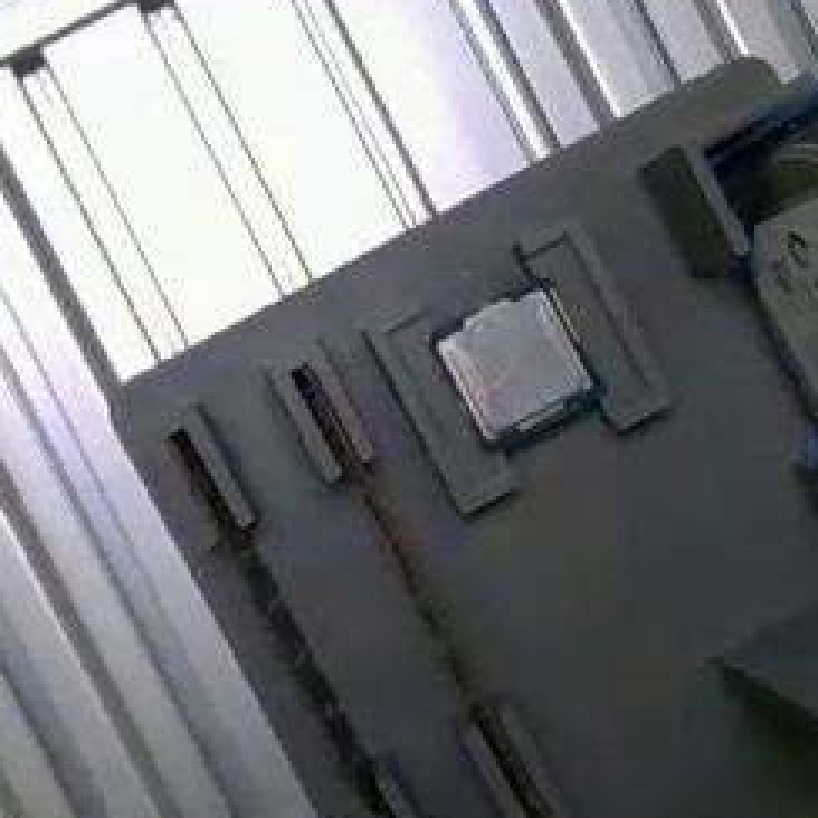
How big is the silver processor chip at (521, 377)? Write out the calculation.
Real span ≈ 3.5 cm
Edges: (485, 306), (544, 423)
Span in pixels = √((544 − 485)² + (423 − 306)²) = 131 px
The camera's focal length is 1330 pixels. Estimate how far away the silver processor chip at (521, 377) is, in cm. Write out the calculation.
Depth = focal length × real span ÷ span in pixels = 1330 × 3.5 ÷ 131 = 35.5 cm
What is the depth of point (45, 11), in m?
0.362
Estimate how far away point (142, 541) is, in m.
0.367
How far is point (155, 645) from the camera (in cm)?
36.8
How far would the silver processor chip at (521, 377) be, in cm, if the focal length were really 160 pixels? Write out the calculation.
Depth = focal length × real span ÷ span in pixels = 160 × 3.5 ÷ 131 = 4.3 cm
